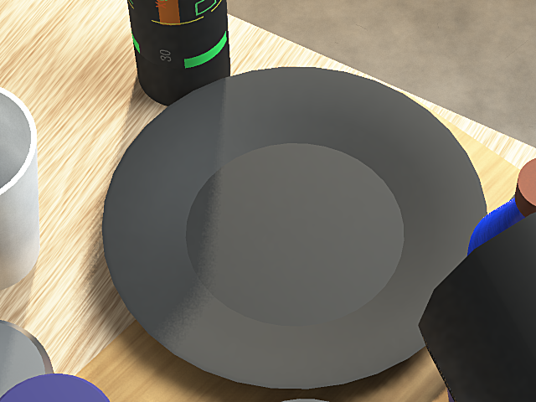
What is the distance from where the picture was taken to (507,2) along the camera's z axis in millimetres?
2185

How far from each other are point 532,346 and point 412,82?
1.590 meters

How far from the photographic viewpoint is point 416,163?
3.189 ft

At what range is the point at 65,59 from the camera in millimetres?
1042

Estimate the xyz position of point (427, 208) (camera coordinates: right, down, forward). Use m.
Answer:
(0.095, 0.005, 0.956)

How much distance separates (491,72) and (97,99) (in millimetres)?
1171

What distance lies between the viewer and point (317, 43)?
2151 mm

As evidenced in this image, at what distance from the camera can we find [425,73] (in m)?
2.119

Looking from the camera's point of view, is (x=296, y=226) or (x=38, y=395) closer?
(x=38, y=395)

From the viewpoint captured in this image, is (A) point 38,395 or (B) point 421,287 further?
(B) point 421,287

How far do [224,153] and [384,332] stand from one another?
0.160 m

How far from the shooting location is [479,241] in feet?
2.537

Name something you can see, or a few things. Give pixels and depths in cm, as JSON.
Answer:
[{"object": "plate", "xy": [289, 225], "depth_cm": 95.8}]

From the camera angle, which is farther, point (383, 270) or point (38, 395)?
point (383, 270)

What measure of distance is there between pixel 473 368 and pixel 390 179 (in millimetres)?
423

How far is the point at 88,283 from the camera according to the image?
3.103ft

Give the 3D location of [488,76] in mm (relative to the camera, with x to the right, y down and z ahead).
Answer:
(290, -164, 2114)

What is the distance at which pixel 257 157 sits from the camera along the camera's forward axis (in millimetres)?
986
